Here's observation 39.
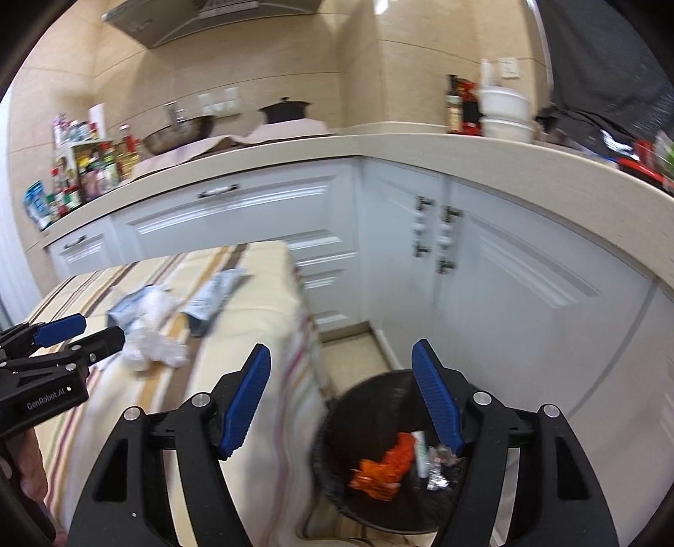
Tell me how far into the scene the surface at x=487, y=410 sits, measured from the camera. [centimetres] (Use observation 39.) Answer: It's roughly 6.4 cm from the lens.
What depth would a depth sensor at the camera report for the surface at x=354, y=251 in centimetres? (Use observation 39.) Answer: Depth: 85.6 cm.
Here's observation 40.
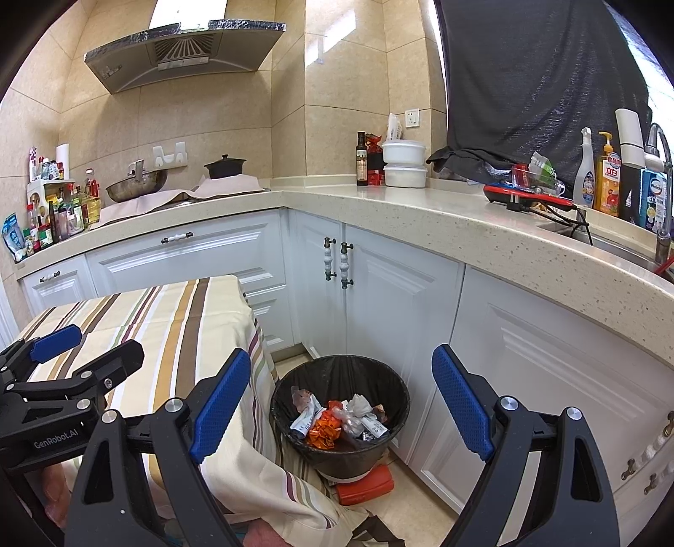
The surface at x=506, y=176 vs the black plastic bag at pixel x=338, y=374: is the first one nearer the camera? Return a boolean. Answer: false
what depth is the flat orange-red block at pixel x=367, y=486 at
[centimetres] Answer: 55.5 cm, roughly.
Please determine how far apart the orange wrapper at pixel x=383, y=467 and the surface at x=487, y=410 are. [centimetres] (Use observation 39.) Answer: Roughly 32.6 cm.
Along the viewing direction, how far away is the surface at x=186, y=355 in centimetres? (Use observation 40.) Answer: The camera is 32.6 cm from the surface at x=186, y=355.
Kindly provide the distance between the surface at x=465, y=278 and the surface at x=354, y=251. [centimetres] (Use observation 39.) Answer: Estimated: 50.6 cm.
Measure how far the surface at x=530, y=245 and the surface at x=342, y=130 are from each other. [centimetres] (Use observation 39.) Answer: Estimated: 113.3 cm.
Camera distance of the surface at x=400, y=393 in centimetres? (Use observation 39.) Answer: Roughly 39.8 cm.
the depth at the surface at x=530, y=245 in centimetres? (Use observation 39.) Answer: Approximately 24.0 cm.
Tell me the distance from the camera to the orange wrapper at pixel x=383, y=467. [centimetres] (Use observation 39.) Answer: Around 29.9 cm.
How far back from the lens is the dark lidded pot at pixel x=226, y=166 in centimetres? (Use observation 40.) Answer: The dark lidded pot at pixel x=226, y=166 sits about 96.7 cm away.
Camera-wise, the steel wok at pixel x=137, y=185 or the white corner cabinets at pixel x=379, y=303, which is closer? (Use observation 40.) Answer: Should be the white corner cabinets.
